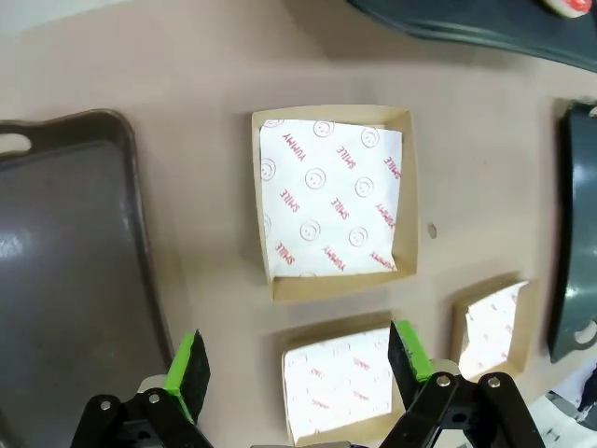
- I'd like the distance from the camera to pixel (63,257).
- 9.4 inches
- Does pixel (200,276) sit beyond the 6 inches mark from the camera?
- yep
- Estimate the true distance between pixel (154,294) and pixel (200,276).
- 1.6 inches
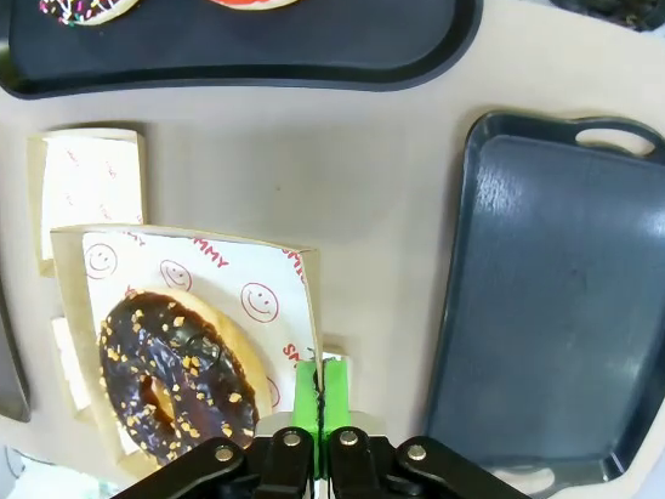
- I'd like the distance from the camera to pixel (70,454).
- 19.5 inches
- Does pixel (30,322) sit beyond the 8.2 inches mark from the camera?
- yep
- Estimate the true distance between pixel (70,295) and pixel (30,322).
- 14.5 inches
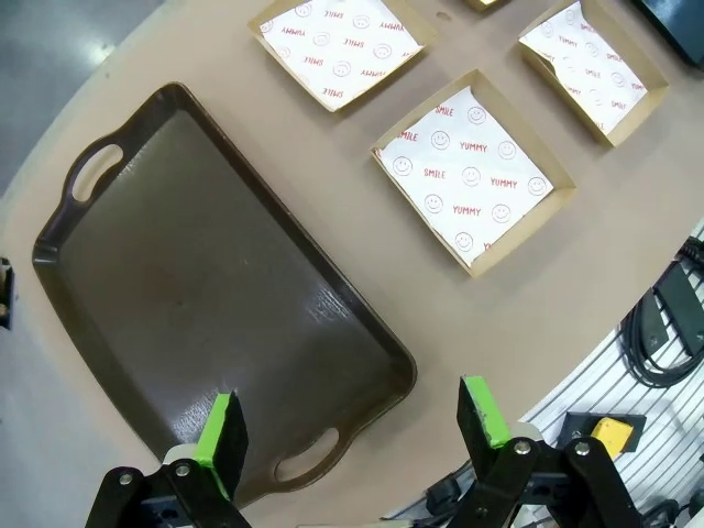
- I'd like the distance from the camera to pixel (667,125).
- 12.9 inches
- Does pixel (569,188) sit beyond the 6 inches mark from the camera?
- yep
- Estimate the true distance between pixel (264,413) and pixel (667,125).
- 21.2 inches
